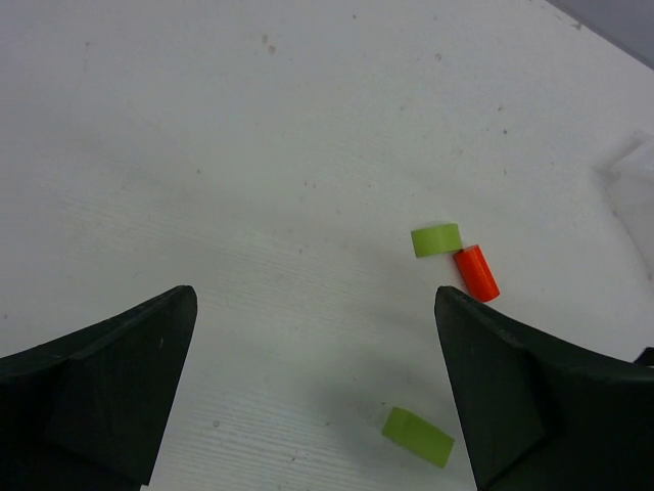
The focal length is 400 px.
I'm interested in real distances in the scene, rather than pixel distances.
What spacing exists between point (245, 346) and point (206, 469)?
0.286 feet

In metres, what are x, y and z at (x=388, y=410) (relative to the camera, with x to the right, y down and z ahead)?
(0.046, 0.135, 0.331)

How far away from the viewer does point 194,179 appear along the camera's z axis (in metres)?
0.31

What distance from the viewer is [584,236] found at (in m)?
0.45

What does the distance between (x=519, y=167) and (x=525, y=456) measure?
0.41m

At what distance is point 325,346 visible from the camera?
0.32m

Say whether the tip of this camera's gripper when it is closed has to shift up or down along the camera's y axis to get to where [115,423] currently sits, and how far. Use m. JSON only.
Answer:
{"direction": "down", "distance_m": 0.018}

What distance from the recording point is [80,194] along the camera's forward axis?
0.911 ft

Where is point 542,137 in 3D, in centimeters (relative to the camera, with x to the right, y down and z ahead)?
(23.8, -12.7, 45.1)

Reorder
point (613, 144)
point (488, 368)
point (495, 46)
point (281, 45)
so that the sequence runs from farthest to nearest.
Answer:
point (613, 144), point (495, 46), point (281, 45), point (488, 368)

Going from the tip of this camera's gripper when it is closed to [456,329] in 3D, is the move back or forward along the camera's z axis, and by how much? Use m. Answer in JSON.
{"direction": "back", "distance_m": 0.021}

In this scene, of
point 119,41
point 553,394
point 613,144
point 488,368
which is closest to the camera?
point 553,394

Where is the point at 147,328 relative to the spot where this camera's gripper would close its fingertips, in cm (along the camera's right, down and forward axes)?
(-4.4, -0.2, -3.7)

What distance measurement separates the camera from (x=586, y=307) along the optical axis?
43.0 cm

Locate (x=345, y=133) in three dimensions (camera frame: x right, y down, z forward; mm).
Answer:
(11, -104, 361)

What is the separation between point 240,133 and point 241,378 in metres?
0.19

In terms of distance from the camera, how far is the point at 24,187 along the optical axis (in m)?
0.27

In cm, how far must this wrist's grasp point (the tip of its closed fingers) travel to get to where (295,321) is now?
17.3

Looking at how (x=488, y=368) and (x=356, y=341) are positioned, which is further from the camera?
(x=356, y=341)

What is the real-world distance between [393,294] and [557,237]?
0.705 feet

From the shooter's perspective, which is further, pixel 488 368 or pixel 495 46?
pixel 495 46

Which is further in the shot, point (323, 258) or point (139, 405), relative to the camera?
point (323, 258)

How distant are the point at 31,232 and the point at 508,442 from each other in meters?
0.30

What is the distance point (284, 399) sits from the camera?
30.3 cm

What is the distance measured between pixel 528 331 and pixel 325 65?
333 mm

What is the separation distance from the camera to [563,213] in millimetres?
442

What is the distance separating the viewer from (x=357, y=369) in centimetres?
32.7
